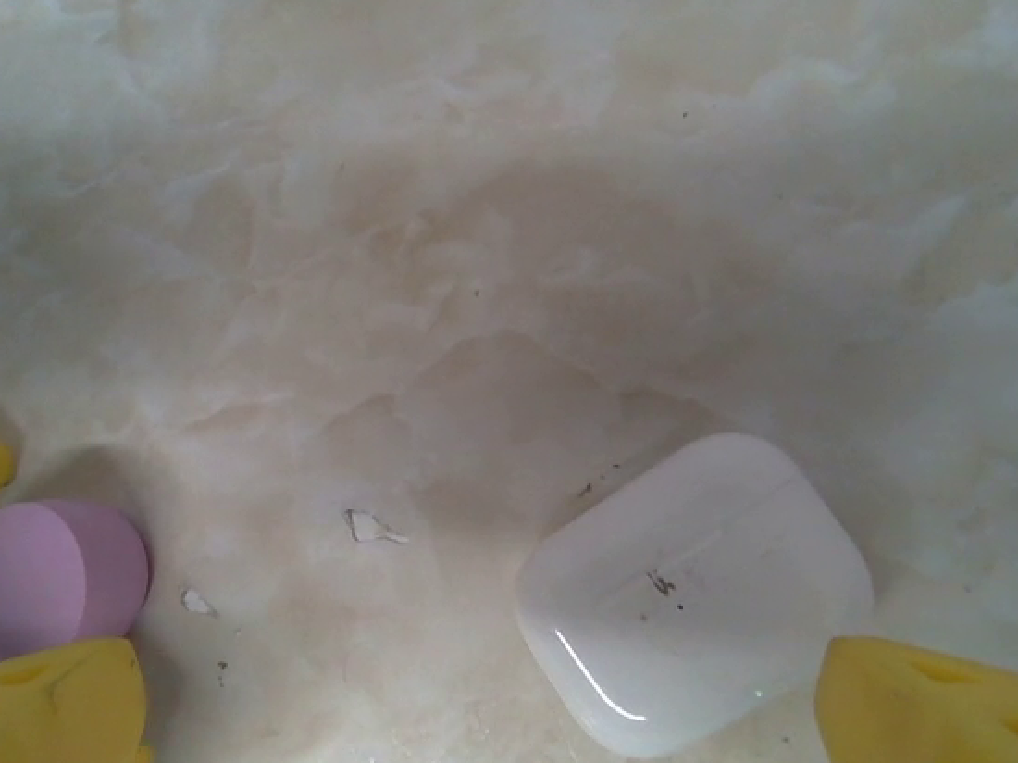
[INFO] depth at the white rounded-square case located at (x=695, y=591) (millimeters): 125
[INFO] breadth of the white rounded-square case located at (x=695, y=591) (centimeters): 6
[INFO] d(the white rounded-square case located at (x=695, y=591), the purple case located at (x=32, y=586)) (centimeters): 15
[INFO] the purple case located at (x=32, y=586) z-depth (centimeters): 17
